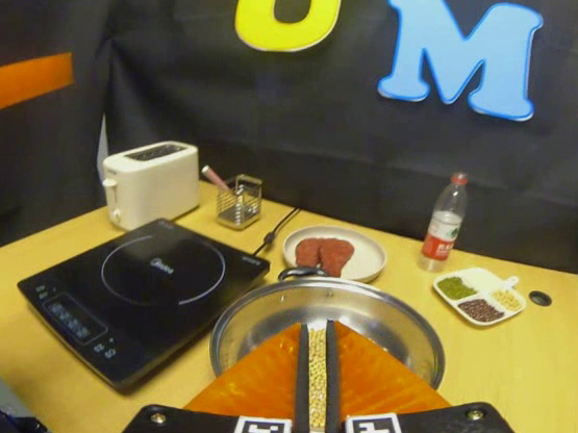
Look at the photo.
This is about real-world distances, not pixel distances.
Q1. what is distance between the point at (346, 34) and the point at (393, 101)
A1. approximately 215 millimeters

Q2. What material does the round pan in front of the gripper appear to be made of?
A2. The round pan appears to be made of shiny metal.

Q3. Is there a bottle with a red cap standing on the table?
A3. Yes, a bottle with a red cap is standing on the table.

Q4. distance the point at (247, 257) and the pot at (267, 306)
A4. approximately 136 millimeters

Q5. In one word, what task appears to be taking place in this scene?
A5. Cooking

Q6. What distance separates the induction cooktop at (144, 294) from the tabletop at (537, 389)?
A6. approximately 574 millimeters

